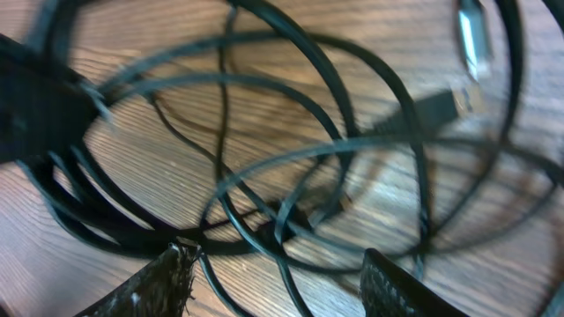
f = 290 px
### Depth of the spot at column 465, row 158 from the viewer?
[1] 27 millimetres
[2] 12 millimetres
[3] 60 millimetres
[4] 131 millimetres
[4]

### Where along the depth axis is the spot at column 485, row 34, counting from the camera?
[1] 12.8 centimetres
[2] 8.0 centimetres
[1]

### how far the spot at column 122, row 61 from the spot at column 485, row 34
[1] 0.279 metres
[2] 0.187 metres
[1]

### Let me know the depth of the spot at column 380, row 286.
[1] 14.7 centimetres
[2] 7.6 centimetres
[2]

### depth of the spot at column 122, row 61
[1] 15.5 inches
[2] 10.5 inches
[2]

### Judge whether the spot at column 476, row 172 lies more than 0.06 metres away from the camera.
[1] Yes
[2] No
[1]

